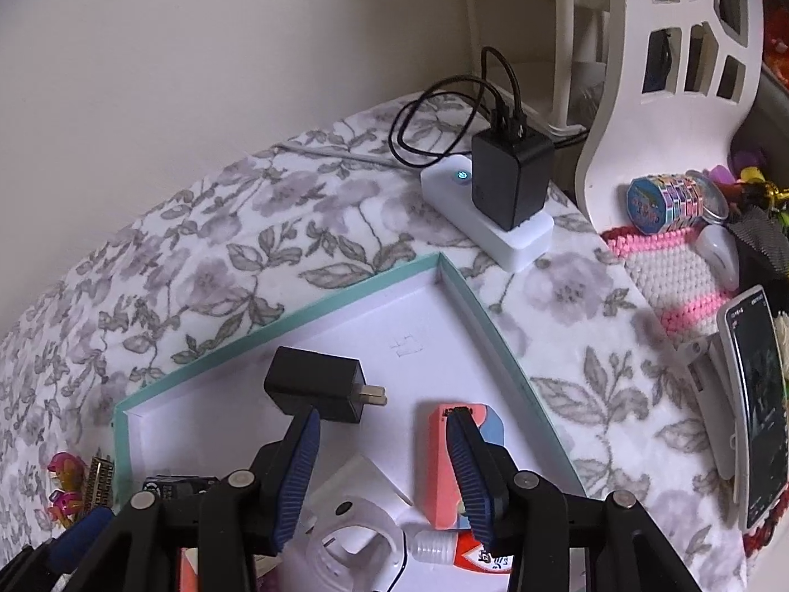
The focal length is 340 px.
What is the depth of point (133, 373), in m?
0.262
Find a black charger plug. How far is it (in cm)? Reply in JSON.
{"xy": [302, 380], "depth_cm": 18.3}
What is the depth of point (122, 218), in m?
0.389
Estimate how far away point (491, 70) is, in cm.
38.6
